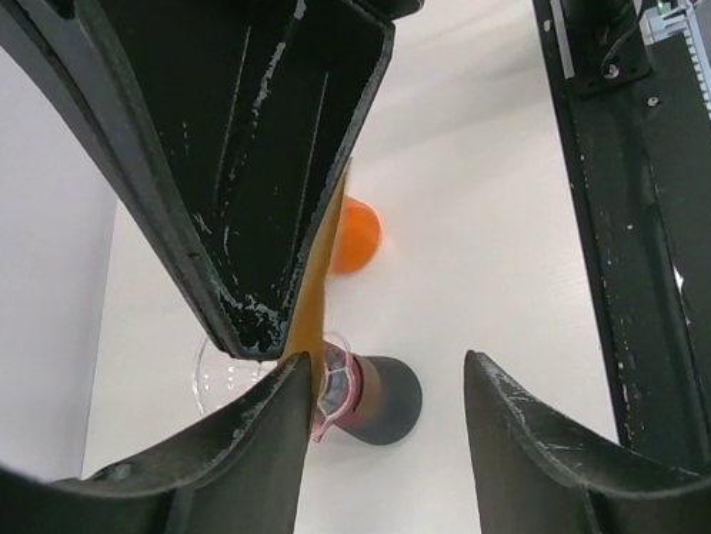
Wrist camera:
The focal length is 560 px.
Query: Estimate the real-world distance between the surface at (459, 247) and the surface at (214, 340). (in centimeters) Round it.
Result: 48 cm.
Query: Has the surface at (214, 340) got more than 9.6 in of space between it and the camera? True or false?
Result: False.
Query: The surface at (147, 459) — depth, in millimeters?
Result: 82 mm.
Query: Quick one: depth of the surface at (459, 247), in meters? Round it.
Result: 0.59 m.
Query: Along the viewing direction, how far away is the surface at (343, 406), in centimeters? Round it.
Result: 45 cm.
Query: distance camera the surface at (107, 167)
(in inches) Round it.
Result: 5 in.
